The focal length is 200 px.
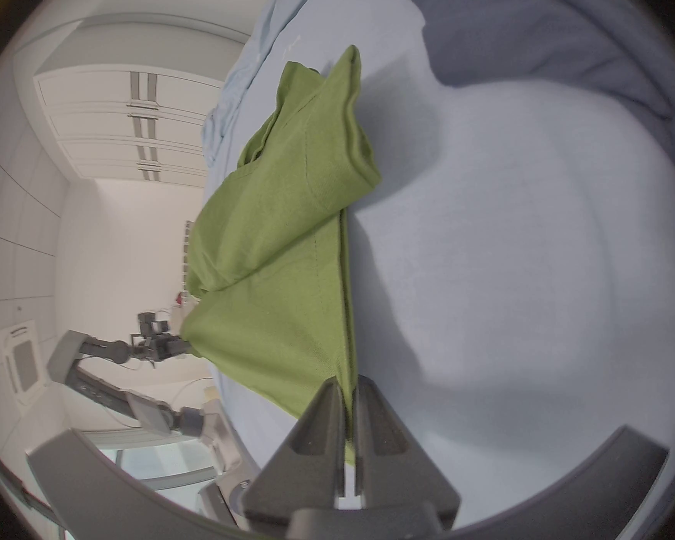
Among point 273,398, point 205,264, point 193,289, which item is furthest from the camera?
point 193,289

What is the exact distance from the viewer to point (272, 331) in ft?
0.46

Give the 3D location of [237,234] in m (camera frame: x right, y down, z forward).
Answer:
(-0.086, -0.030, 0.159)

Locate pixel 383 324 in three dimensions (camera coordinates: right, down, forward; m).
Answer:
(0.019, 0.023, 0.080)

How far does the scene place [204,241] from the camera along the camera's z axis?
0.21 metres

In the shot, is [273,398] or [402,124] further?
[273,398]

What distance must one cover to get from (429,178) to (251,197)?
0.385 feet

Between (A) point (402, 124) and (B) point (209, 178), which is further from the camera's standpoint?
(B) point (209, 178)

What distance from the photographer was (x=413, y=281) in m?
0.07

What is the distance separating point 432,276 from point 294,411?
0.14 m

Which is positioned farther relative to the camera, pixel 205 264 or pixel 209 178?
pixel 209 178

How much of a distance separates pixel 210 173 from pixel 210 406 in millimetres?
1045

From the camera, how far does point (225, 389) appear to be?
1.165ft

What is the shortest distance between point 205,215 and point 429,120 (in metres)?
0.24

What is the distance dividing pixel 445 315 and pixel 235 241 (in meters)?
0.17

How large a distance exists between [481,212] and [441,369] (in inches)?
2.16

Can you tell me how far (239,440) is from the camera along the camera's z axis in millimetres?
319

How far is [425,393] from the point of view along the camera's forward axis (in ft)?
0.21

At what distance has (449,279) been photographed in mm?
61

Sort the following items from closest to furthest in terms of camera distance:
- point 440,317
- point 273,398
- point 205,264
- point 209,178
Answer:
point 440,317
point 273,398
point 205,264
point 209,178

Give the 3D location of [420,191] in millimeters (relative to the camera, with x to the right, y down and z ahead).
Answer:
(31, -30, 69)

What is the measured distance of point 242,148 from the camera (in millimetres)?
315

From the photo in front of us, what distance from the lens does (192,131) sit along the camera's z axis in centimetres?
112.9
